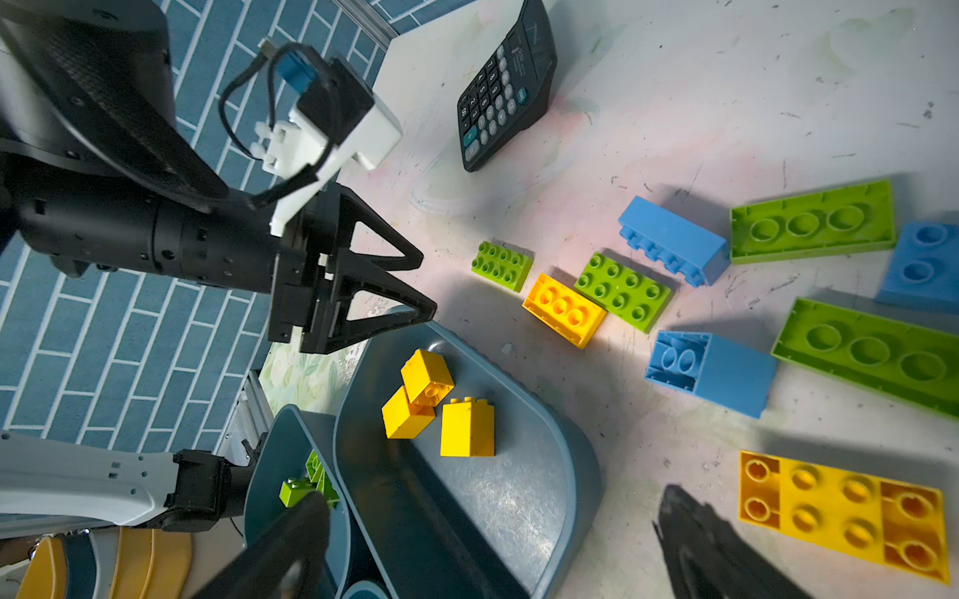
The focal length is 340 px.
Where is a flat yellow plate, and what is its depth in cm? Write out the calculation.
Location: (840, 510)
Edges: (835, 550), (857, 473)
Apparent size = sqrt((857 - 835)^2 + (550 - 473)^2) = 80 px
Actual size ≈ 3.2 cm
Distance from the camera = focal length * actual size / apparent size = 340 * 3.2 / 80 = 13.6 cm
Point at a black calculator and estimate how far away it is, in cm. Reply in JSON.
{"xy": [506, 88], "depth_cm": 35.6}
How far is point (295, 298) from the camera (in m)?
0.185
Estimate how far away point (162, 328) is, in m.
0.629
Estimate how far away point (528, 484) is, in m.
0.257
